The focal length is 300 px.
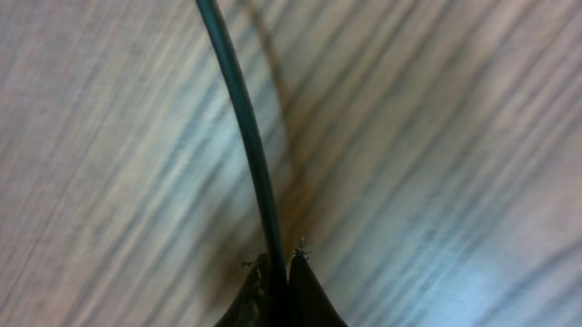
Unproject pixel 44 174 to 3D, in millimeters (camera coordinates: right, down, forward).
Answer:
(-90, 5, 108)

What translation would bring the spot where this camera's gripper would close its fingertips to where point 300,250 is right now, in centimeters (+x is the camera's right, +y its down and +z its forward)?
(0.5, -0.4, 1.0)

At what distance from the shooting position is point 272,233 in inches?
4.00

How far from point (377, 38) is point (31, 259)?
0.494 ft

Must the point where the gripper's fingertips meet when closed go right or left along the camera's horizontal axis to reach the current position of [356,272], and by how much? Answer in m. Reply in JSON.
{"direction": "right", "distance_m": 0.025}

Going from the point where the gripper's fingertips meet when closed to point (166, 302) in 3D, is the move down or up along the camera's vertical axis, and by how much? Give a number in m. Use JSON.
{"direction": "down", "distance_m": 0.018}

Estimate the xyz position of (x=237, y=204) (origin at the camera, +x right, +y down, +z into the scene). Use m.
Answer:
(-0.018, 0.015, 0.104)

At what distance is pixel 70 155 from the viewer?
0.106 meters

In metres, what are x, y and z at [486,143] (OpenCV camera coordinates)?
(0.065, -0.006, 0.096)

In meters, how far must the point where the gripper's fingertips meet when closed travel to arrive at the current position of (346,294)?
0.027

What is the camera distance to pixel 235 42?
9.7 centimetres

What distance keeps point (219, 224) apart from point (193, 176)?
2.0 cm

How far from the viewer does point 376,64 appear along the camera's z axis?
0.095 metres

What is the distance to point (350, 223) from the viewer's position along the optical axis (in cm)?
10.3

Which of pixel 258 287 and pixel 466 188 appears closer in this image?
pixel 258 287

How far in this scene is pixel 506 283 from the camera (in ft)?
0.333

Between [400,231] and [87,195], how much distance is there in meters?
0.114

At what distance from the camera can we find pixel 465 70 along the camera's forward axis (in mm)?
94

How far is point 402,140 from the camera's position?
9.8 centimetres

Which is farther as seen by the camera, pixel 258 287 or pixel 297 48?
pixel 297 48

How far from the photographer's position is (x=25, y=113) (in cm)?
10.5

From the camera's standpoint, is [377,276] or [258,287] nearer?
[258,287]

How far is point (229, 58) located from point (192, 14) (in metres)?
0.020
